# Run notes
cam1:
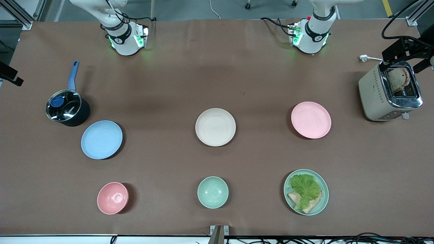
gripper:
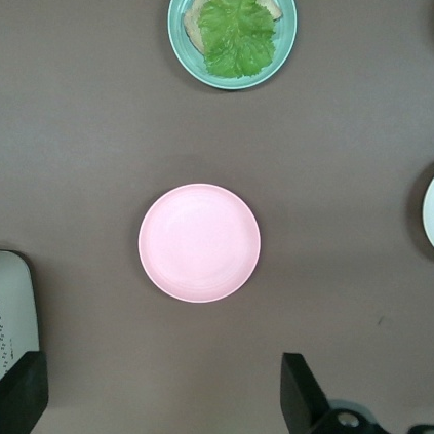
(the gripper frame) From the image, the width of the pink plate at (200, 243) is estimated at 8 inches.
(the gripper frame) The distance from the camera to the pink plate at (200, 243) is 27 inches.
